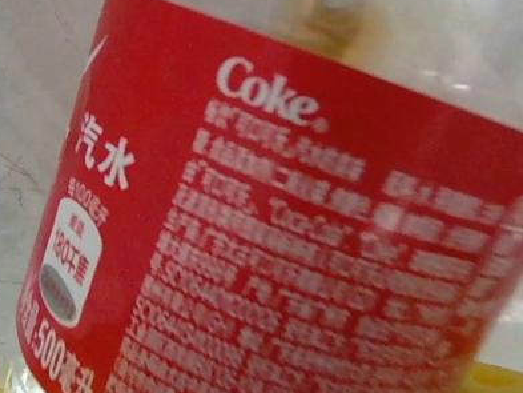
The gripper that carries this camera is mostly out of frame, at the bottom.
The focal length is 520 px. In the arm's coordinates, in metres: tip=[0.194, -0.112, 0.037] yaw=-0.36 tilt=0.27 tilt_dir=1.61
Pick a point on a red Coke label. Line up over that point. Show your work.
Red Coke label: at (310, 277)
Where the gripper would land: (210, 324)
Offset right in the image ≈ 0.015 m
Offset up in the image ≈ 0.032 m
Image right, in the arm's axes = (cos(yaw), sin(yaw)) = (cos(-0.36), sin(-0.36)) = (0.936, -0.352)
Image up, in the arm's axes = (-sin(yaw), cos(yaw)) = (0.352, 0.936)
Move = offset right * image right + offset up * image up = 0.015 * (0.936, -0.352) + 0.032 * (0.352, 0.936) = (0.025, 0.025) m
Target = tip + move = (0.194, -0.112) + (0.025, 0.025) = (0.219, -0.087) m
Length of the move = sqrt(0.025^2 + 0.025^2) = 0.035 m
Lined up to begin with (within 0.02 m)? 0.035 >= 0.02, so no
